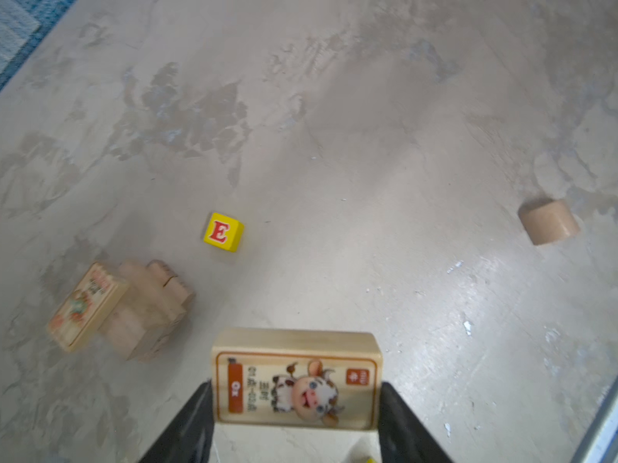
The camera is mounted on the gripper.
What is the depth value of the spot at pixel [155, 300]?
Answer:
23.1 cm
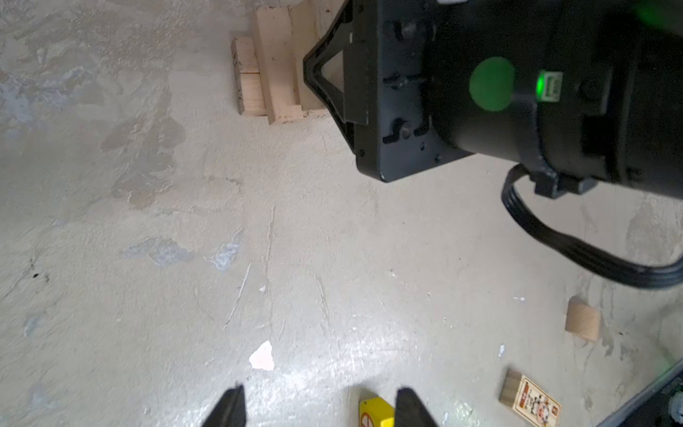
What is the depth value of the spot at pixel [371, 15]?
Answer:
11.1 cm
